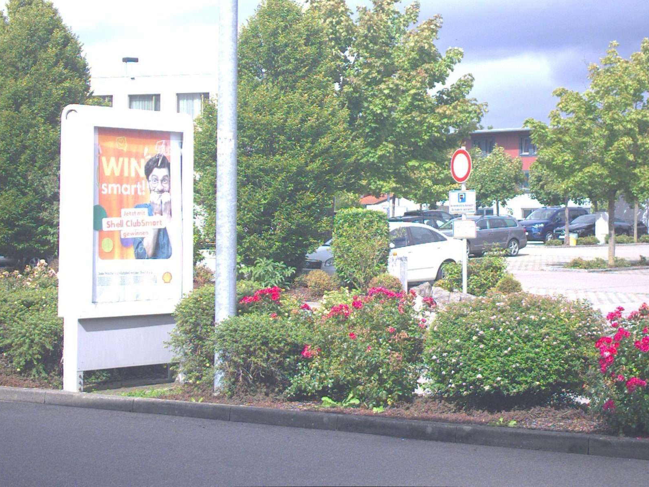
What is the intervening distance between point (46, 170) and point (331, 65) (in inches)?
325

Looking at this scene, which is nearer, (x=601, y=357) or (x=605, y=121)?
(x=601, y=357)

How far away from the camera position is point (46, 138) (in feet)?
106

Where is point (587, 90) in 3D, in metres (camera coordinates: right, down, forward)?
(7.30, -4.20, 38.48)

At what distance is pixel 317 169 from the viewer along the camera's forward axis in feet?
86.6

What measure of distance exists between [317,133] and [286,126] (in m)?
0.63

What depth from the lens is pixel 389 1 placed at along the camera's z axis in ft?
108

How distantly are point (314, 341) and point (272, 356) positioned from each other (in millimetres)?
420

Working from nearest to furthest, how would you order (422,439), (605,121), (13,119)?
1. (422,439)
2. (13,119)
3. (605,121)

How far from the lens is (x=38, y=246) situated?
3297 centimetres

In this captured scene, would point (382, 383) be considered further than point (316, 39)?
No

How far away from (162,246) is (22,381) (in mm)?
1868

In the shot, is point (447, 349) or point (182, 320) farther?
point (182, 320)

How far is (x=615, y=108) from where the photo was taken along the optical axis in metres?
38.4

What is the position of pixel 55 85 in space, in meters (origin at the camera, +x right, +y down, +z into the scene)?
(-6.32, -3.70, 32.74)

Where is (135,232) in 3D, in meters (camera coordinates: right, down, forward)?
(-1.82, -0.10, 13.42)

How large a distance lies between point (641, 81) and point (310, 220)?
15173 millimetres

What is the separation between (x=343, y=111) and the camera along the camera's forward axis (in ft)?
88.0

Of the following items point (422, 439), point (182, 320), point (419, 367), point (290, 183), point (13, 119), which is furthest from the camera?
point (13, 119)

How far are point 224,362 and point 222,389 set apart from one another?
708 mm

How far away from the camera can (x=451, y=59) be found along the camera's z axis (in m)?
32.2

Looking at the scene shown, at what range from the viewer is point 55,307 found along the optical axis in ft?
47.1

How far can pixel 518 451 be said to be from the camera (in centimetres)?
954
